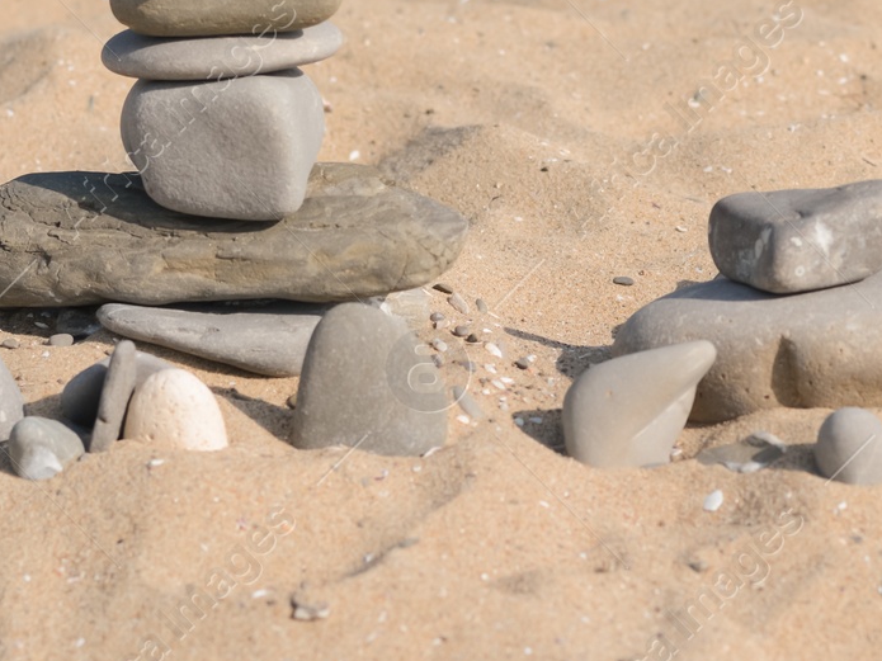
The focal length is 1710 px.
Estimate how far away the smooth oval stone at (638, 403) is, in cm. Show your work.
Endpoints: (566, 452), (715, 348)
Real size ~ 33.4 cm
Size in pixels = sqrt((715 - 566)**2 + (452 - 348)**2) = 182 px
Depth = focal length * real size / size in pixels = 1710 * 33.4 / 182 = 313.8 cm
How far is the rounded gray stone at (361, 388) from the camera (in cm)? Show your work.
Endpoints: (296, 400), (449, 400)
Real size ~ 28.1 cm
Size in pixels = 449 - 296 = 153 px
Depth = focal length * real size / size in pixels = 1710 * 28.1 / 153 = 314.1 cm
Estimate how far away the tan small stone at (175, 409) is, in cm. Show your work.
Endpoints: (124, 426), (225, 426)
Real size ~ 18.3 cm
Size in pixels = 225 - 124 = 101 px
Depth = focal length * real size / size in pixels = 1710 * 18.3 / 101 = 309.8 cm
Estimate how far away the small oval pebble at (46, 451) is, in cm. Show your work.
Endpoints: (7, 447), (85, 447)
Real size ~ 13.8 cm
Size in pixels = 85 - 7 = 78 px
Depth = focal length * real size / size in pixels = 1710 * 13.8 / 78 = 302.5 cm
